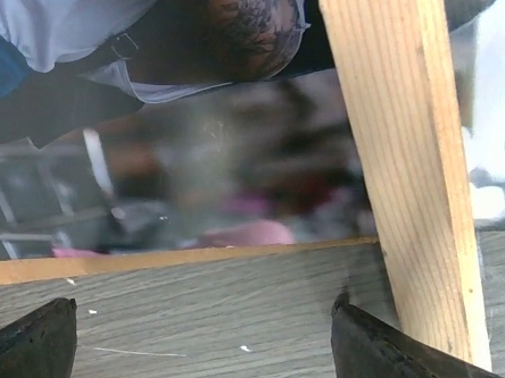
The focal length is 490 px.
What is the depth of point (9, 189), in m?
0.145
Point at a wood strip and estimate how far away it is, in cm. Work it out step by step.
Pixel: (383, 10)
Opposite edges: (365, 177), (464, 163)
Span in pixels = √((464 - 365)² + (177 - 163)²) = 100 px
Real span ≈ 2.0 cm
Distance from the camera = focal length × real span / span in pixels = 490 × 2.0 / 100 = 9.8 cm
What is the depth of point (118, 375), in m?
0.195
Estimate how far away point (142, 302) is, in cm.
16.8
